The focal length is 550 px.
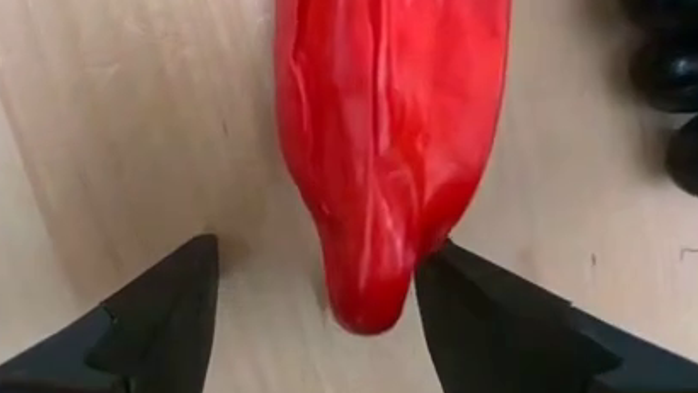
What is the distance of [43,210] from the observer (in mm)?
96

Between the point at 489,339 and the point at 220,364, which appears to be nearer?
the point at 489,339

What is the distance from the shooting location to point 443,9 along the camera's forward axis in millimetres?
89

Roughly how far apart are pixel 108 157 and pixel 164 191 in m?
0.012

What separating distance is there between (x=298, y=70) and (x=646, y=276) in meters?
0.094

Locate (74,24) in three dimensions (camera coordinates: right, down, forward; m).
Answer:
(-0.049, -0.031, 0.090)

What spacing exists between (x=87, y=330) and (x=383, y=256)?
46mm

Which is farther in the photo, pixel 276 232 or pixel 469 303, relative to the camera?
pixel 276 232

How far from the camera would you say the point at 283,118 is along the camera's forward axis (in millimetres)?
92

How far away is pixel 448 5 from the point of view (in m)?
0.090

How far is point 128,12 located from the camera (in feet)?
0.303

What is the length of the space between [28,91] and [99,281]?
0.038 meters

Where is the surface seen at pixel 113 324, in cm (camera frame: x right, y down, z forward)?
(-2.9, 1.6, 6.4)

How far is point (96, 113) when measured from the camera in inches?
3.73

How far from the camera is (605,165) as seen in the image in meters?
0.124

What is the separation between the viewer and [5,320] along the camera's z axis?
9.8cm

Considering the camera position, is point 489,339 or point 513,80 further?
point 513,80

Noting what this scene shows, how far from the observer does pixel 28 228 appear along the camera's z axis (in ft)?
0.314

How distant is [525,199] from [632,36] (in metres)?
0.040

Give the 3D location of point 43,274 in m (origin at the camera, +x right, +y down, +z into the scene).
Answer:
(-0.058, 0.015, 0.098)

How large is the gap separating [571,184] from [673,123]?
2.6 cm
